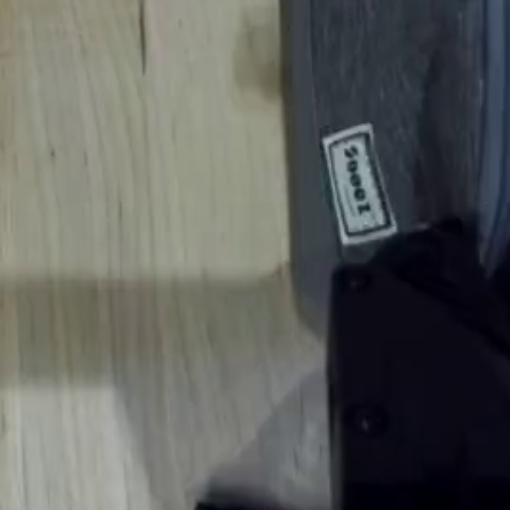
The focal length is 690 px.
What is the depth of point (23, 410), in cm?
22.4
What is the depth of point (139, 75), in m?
0.26
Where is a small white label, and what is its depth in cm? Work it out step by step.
Position in the image: (358, 183)
Endpoints: (342, 131), (369, 240)
Span in pixels = sqrt((369 - 342)^2 + (240 - 131)^2) = 112 px
Actual span ≈ 3.8 cm
Depth = focal length * actual span / span in pixels = 690 * 3.8 / 112 = 23.4 cm
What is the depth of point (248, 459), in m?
0.24
